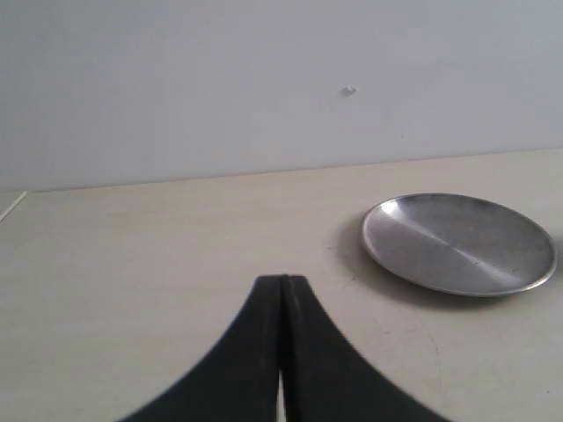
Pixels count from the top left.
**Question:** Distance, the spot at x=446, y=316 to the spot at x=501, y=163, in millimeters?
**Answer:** About 388mm.

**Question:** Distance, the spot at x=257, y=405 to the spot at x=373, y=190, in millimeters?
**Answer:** About 587mm.

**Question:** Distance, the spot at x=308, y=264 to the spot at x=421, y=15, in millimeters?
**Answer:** About 397mm.

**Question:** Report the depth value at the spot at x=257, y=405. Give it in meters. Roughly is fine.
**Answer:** About 0.06m.

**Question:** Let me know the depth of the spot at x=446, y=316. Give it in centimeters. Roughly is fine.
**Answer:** About 39cm.

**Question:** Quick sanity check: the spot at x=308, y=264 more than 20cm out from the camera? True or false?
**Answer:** True.

